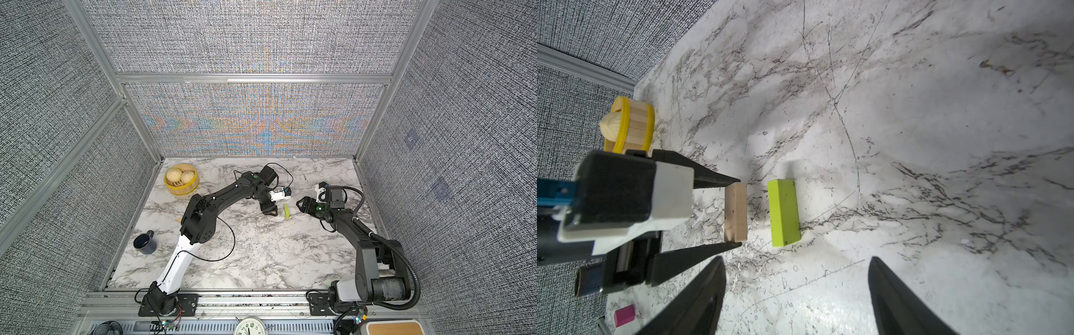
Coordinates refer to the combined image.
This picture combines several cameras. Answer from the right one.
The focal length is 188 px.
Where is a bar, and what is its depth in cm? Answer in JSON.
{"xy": [784, 212], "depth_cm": 18.2}
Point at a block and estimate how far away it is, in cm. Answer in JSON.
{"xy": [735, 211], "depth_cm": 20.2}
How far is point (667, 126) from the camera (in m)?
0.444
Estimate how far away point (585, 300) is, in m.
0.575
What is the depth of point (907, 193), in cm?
14.6
